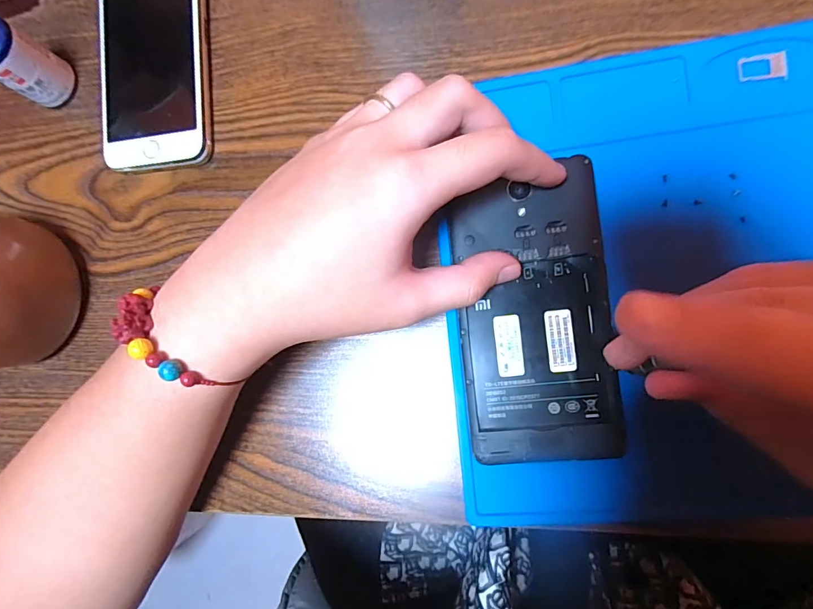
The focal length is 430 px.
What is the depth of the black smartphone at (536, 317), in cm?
21.2
